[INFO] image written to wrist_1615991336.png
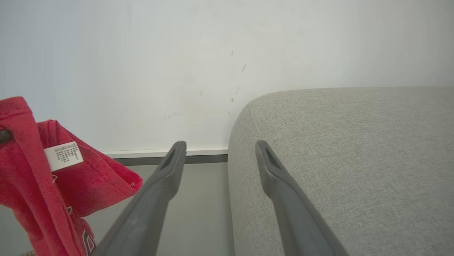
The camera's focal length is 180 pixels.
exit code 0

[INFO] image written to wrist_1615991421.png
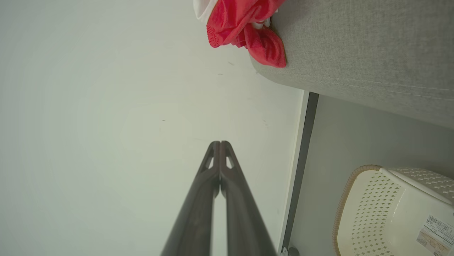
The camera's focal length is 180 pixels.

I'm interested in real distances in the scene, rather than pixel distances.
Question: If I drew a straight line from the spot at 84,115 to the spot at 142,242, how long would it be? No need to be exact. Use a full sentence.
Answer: Measured point to point, the spot at 84,115 and the spot at 142,242 are 0.68 m apart.

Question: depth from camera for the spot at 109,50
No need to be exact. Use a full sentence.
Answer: The spot at 109,50 sits 0.50 m from the camera.

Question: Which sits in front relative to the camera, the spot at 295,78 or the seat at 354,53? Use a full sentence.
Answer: Comparing the spot at 295,78 and the seat at 354,53, the smaller distance from the camera belongs to the seat at 354,53.

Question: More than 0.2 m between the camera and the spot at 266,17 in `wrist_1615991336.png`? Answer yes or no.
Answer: Yes

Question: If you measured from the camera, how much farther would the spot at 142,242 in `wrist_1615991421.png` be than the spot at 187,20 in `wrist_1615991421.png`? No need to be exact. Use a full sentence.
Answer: From the viewpoint, the spot at 142,242 in `wrist_1615991421.png` is farther than the spot at 187,20 in `wrist_1615991421.png` by approximately 0.37 m.

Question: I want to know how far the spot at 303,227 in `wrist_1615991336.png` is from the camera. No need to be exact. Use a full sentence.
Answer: The spot at 303,227 in `wrist_1615991336.png` has a depth from the camera of 0.06 m.

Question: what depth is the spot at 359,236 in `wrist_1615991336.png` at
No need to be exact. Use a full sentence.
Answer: The photo places the spot at 359,236 in `wrist_1615991336.png` at a depth of 0.13 m.

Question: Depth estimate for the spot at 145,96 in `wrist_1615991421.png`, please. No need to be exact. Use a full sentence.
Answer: Along the camera's viewing axis, the spot at 145,96 in `wrist_1615991421.png` is 0.58 m out.

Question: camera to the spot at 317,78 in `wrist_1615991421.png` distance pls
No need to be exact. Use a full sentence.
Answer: The camera sees the spot at 317,78 in `wrist_1615991421.png` at a depth of 0.22 m.

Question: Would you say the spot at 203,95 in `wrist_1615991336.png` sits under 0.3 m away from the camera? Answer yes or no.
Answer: No

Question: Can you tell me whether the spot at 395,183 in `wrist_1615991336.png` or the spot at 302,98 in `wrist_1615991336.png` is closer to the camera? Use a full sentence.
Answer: Of the spot at 395,183 in `wrist_1615991336.png` and the spot at 302,98 in `wrist_1615991336.png`, the one in front from the camera's view is the spot at 395,183 in `wrist_1615991336.png`.

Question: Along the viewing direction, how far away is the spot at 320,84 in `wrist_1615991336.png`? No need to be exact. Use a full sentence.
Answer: Relative to the camera, the spot at 320,84 in `wrist_1615991336.png` sits at a depth of 0.48 m.

